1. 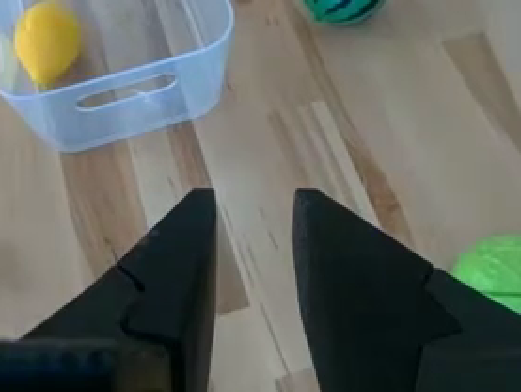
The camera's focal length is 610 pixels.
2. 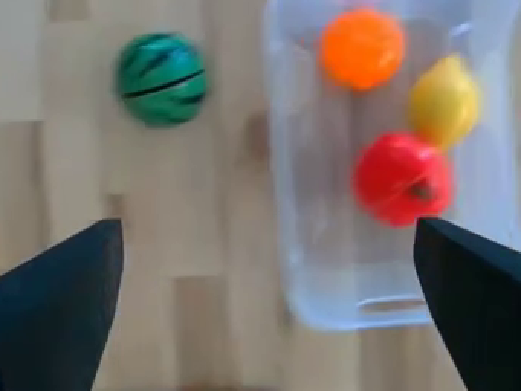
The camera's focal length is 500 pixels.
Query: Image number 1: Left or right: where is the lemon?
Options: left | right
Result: left
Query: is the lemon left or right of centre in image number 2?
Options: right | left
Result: right
